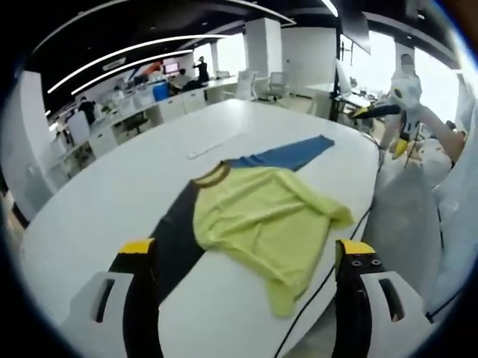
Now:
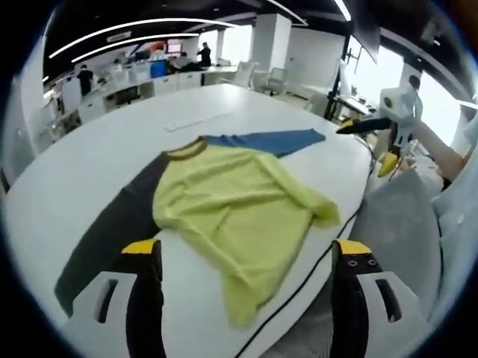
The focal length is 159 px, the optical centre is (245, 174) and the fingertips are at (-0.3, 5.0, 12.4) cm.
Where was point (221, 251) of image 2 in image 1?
[261, 261]
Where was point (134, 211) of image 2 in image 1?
[177, 239]
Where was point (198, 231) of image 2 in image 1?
[240, 248]
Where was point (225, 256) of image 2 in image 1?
[265, 265]
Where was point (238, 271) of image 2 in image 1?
[277, 274]
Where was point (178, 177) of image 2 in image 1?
[213, 203]
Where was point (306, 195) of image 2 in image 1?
[323, 203]
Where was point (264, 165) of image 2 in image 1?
[284, 181]
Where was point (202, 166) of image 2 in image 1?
[231, 190]
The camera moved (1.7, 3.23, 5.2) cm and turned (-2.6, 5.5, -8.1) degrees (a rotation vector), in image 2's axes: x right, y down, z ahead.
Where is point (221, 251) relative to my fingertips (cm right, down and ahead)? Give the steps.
Match in image 1: (261, 261)
Lens distortion: too large to triangulate
Depth ≈ 19.7 cm
Right of the camera ≈ -3.2 cm
Down from the camera ≈ 10.6 cm
From the fingertips = (right, down, depth) − fingertips = (-3.2, 10.6, 19.7) − (-0.3, 5.0, 12.4) = (-2.9, 5.6, 7.3) cm
Between the fingers? no
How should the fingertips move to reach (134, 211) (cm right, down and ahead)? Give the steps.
Match in image 1: (177, 239)
Lens distortion: too large to triangulate
Depth ≈ 24.0 cm
Right of the camera ≈ -21.0 cm
Down from the camera ≈ 7.0 cm
From the fingertips = (right, down, depth) − fingertips = (-21.0, 7.0, 24.0) − (-0.3, 5.0, 12.4) = (-20.7, 2.0, 11.6) cm
Between the fingers? no
